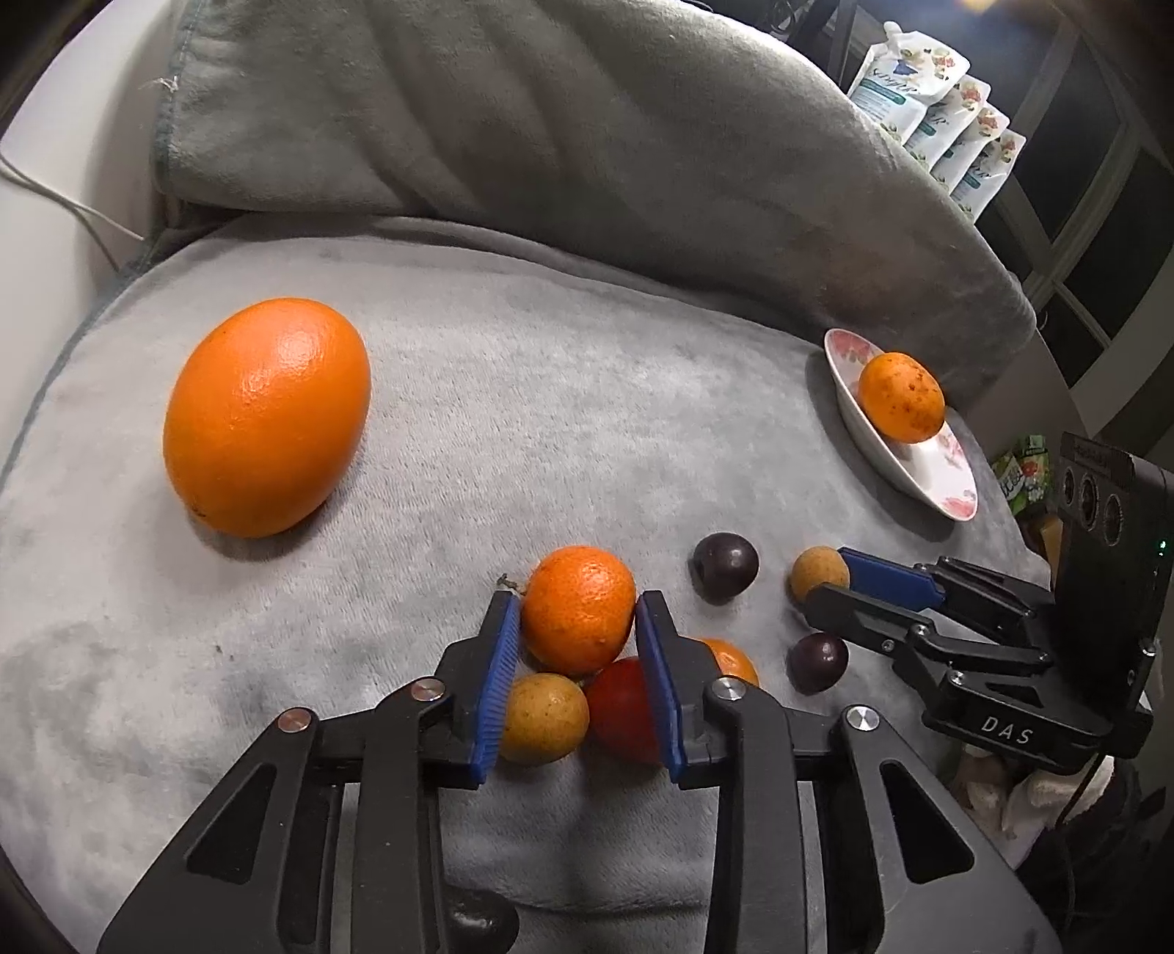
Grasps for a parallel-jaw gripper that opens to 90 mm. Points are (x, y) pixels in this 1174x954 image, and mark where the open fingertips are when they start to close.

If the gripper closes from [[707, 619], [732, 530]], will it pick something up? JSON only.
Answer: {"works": true}

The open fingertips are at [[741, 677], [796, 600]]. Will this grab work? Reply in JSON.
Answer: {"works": false, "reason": "misses"}

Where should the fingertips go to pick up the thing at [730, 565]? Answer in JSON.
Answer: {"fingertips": [[682, 520], [752, 619]]}

